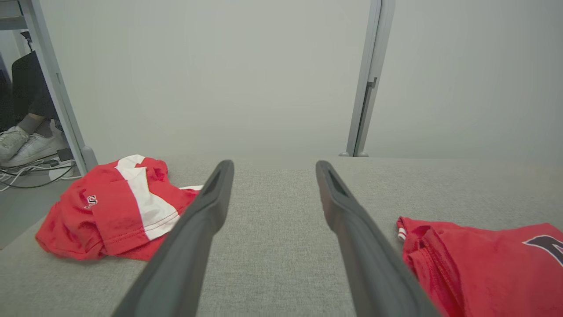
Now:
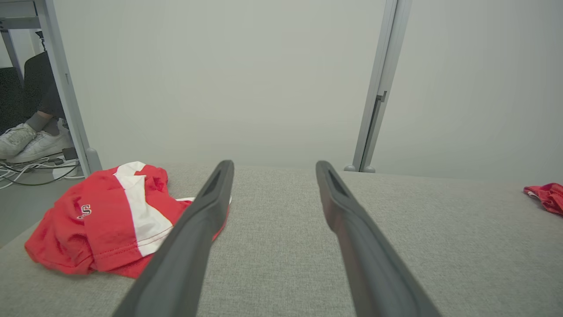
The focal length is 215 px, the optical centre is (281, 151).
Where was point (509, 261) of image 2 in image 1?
[493, 229]
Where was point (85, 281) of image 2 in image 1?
[96, 265]
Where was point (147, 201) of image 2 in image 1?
[150, 190]
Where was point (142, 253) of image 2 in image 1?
[149, 237]
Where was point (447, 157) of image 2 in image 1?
[438, 140]
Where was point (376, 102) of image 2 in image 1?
[367, 89]
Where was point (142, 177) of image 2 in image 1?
[143, 168]
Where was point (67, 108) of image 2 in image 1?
[59, 108]
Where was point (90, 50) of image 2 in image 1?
[80, 48]
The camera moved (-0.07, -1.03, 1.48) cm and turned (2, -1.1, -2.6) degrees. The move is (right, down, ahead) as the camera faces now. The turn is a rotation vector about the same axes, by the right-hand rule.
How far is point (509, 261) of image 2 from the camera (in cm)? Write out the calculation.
In image 1: (493, 229)
Lens distortion: too large to triangulate
Depth ≈ 24.8 cm
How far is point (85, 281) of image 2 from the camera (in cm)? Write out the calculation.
In image 1: (96, 265)
Lens distortion: too large to triangulate
Depth ≈ 20.9 cm
